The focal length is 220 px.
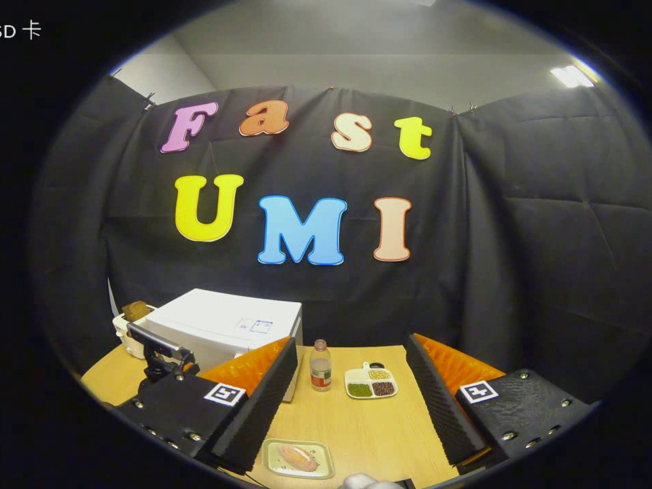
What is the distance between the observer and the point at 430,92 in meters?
0.825

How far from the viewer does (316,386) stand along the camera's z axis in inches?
19.75

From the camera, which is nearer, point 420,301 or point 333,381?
point 333,381

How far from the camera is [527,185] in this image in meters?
0.453

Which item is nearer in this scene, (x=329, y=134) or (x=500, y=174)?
(x=500, y=174)

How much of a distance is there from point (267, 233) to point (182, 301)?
0.438 metres

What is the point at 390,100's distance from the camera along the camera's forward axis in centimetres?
82.1

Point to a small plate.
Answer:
(275, 464)

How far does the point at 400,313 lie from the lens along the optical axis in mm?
879

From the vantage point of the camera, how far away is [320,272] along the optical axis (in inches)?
34.11

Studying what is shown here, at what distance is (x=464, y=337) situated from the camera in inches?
24.77

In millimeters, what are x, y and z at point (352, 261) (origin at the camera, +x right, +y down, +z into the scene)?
(108, 76, 869)

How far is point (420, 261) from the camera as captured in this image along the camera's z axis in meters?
0.871

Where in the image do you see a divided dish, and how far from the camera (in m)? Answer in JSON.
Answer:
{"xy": [370, 383], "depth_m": 0.528}

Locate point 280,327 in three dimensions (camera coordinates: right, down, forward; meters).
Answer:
(-0.117, 0.232, 0.498)

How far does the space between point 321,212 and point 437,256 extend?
53.9 cm

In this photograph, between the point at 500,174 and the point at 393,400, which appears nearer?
the point at 393,400

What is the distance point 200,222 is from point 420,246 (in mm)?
935

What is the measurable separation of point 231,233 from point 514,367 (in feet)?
3.968

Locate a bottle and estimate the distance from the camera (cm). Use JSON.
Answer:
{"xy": [320, 365], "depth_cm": 48.7}
